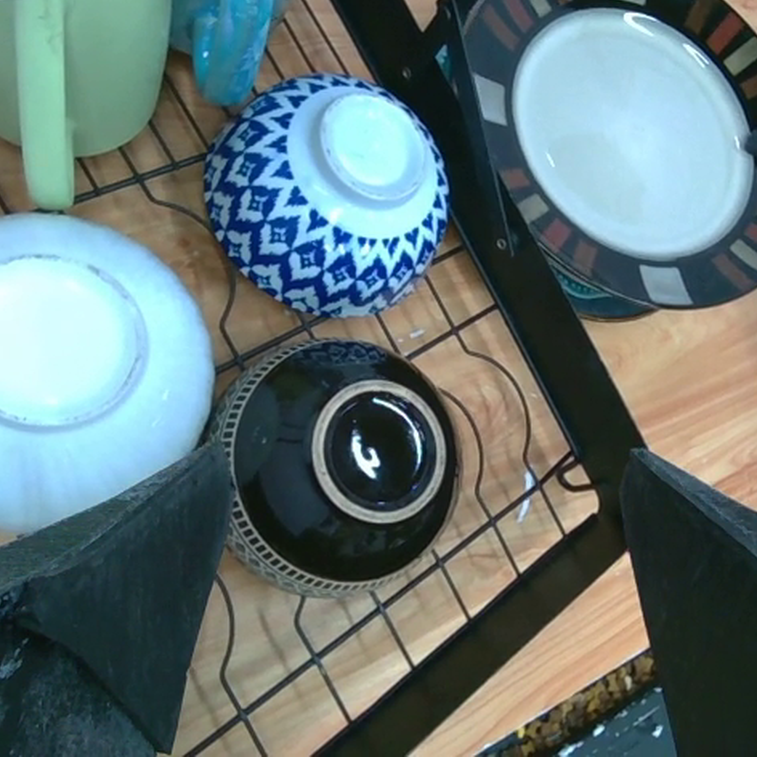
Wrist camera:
**Question:** After a horizontal mirror of the image, is the blue mug near <214, 36> found to the left or right of the green mug near <53, 52>?
**Answer:** left

**Question:** Which way, left or right in the camera view, would the blue mug near <214, 36> need to slide to close the horizontal gap with the green mug near <53, 52>?
**Answer:** left

